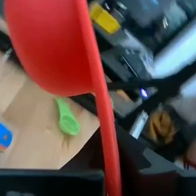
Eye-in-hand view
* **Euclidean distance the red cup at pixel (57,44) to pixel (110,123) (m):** 0.04
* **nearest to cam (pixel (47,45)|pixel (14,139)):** pixel (47,45)
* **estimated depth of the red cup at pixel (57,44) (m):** 0.08
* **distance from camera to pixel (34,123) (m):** 0.40
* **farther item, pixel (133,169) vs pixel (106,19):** pixel (106,19)
